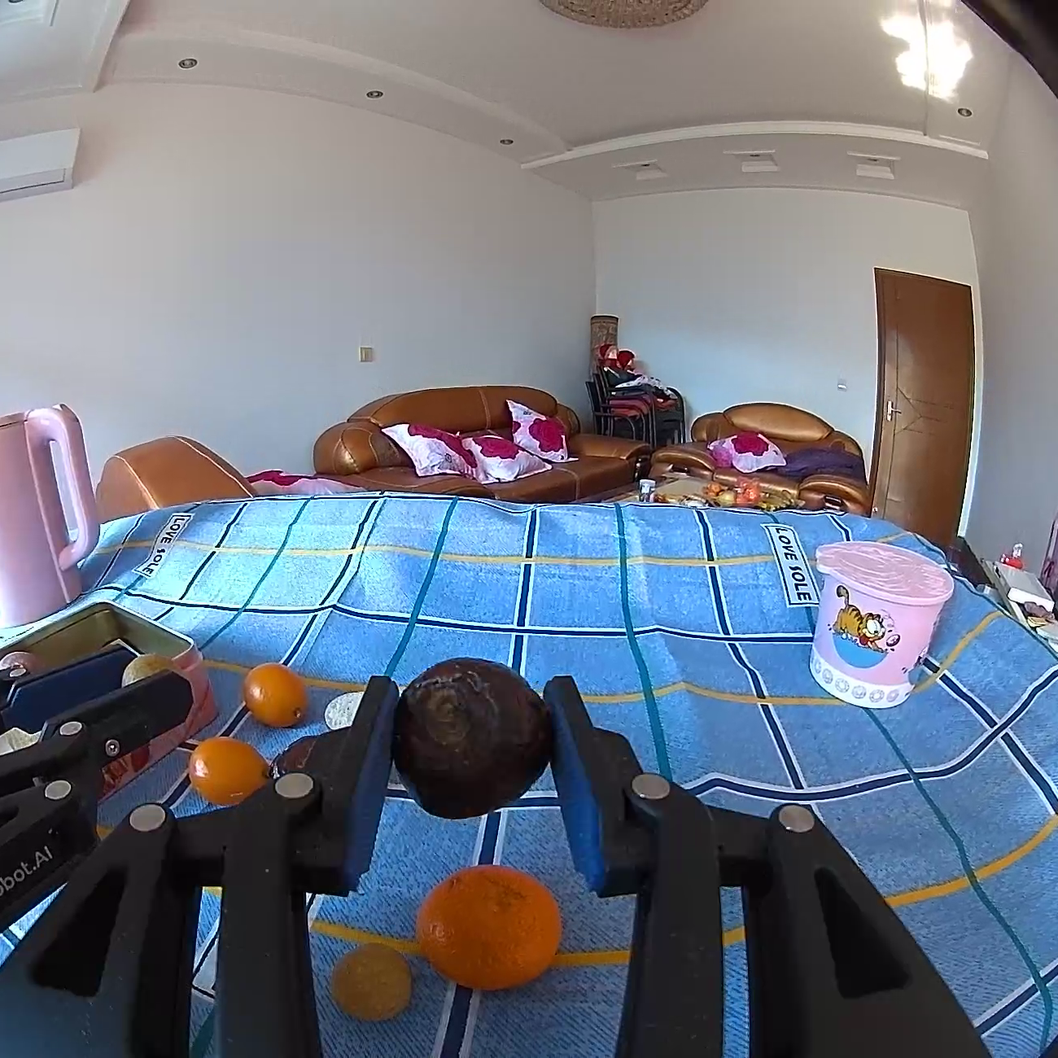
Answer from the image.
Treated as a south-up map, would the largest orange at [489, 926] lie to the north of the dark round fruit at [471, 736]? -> yes
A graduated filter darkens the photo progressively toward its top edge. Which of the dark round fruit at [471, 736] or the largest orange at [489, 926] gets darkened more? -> the dark round fruit
